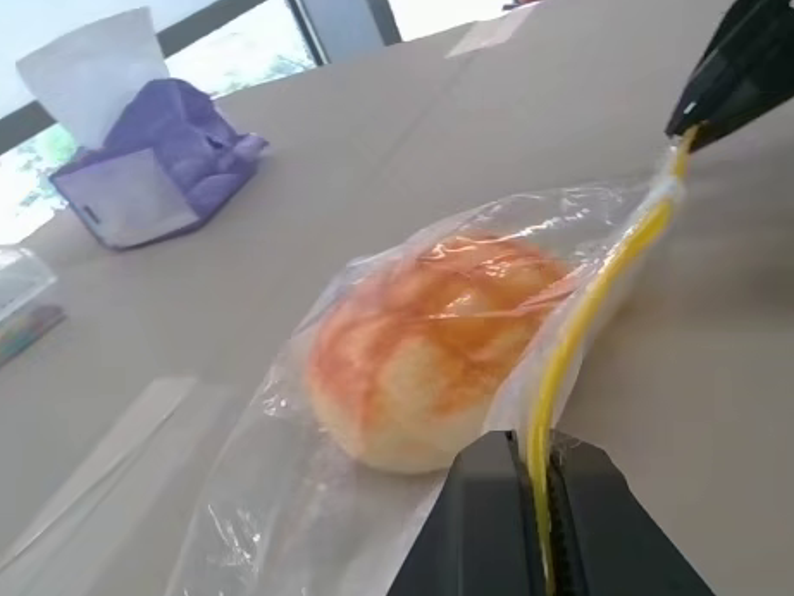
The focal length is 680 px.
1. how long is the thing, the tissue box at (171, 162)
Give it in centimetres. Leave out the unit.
12.4
